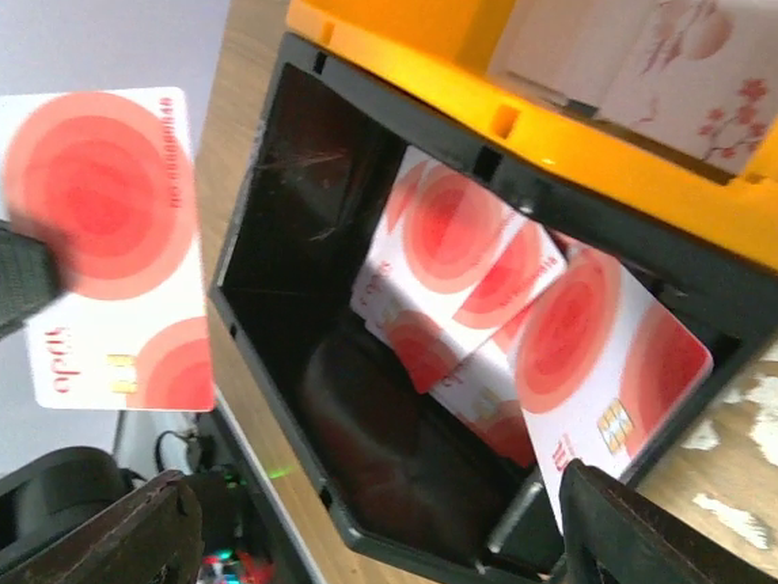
Left or right: which lateral move takes the gripper toward the yellow plastic bin at x=428, y=41?
=> right
Look at the yellow plastic bin at x=428, y=41: is the red-and-white card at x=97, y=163 to its left or its right in the photo?
=> left
The red-and-white card stays put; to reach it, must the yellow plastic bin at x=428, y=41 move farther from the camera or closer to it?
=> closer
The red-and-white card doesn't move. Which direction in the frame, up or down, does the yellow plastic bin at x=428, y=41 have to travel to reach it?
=> down
